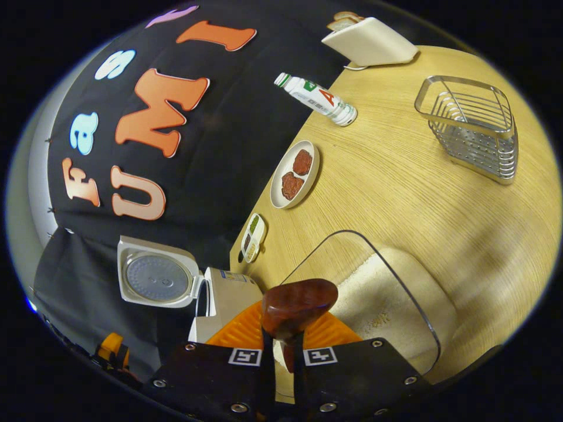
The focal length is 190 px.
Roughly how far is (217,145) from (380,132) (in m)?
0.580

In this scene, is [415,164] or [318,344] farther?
[415,164]

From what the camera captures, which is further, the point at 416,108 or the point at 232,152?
the point at 232,152

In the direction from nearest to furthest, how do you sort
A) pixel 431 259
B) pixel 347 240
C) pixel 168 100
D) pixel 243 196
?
pixel 431 259, pixel 347 240, pixel 168 100, pixel 243 196

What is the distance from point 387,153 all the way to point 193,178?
2.352 feet

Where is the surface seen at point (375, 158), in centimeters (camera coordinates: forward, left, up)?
(28.0, -15.7, 10.1)

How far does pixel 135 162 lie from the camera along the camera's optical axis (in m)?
0.577

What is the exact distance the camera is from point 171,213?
0.805 metres

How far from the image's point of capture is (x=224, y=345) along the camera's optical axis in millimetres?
70

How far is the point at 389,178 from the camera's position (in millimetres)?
244

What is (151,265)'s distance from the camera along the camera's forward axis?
0.390m

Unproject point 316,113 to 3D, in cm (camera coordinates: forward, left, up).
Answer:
(53.5, -11.4, 36.2)

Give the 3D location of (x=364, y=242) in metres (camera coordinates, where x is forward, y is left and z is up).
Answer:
(0.248, -0.118, -0.051)

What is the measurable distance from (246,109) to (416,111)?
21.60 inches

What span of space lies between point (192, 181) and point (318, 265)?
65.9 cm

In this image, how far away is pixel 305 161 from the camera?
46.0 centimetres

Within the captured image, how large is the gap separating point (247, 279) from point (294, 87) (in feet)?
1.619

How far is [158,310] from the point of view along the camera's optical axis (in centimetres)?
71.2

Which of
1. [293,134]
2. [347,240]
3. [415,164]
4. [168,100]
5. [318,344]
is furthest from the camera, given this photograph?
[293,134]

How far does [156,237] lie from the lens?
871 mm

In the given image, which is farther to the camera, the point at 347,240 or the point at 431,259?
the point at 347,240

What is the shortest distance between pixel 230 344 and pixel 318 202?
0.347m

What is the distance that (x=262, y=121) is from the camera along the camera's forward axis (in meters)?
0.622
